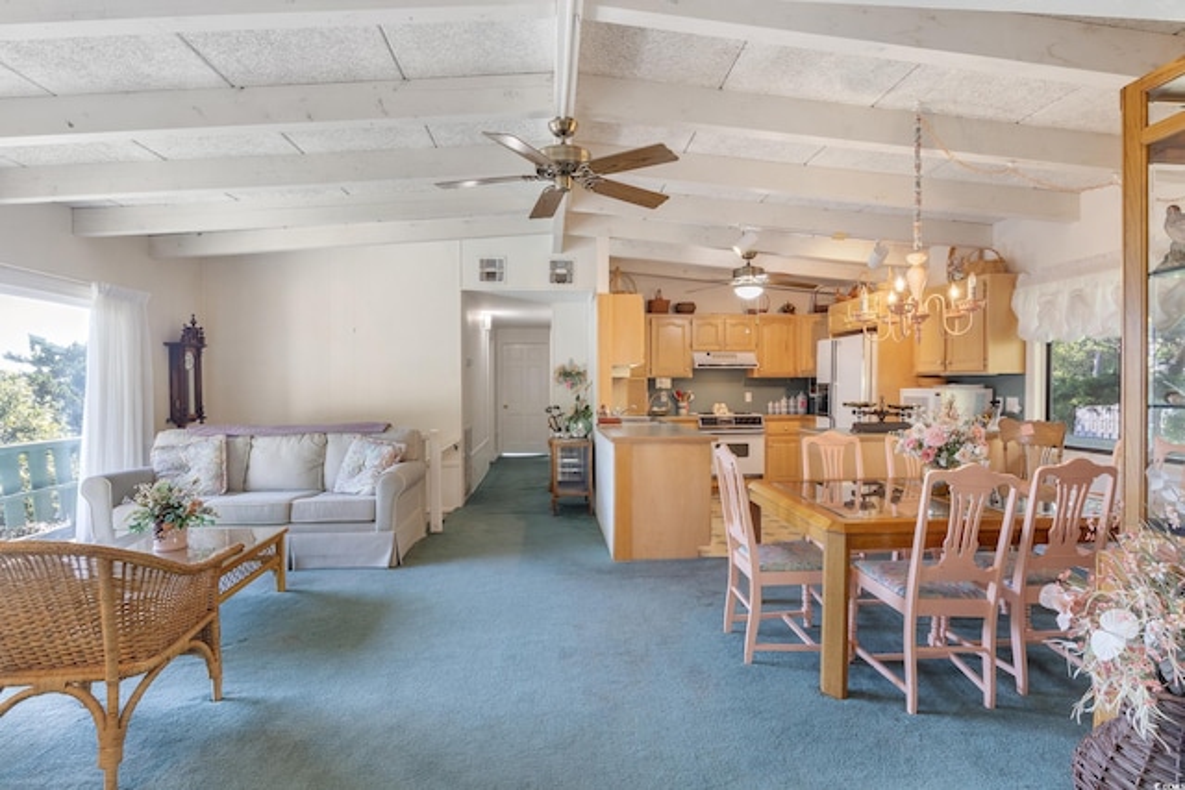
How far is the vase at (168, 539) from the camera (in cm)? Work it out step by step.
Edges: (153, 540), (188, 540)
True span ≈ 18.0 cm
Apparent span = 188 - 153 = 35 px
Focal length ≈ 570 px
Distance = focal length · true span / apparent span = 570 · 18.0 / 35 = 293.1 cm
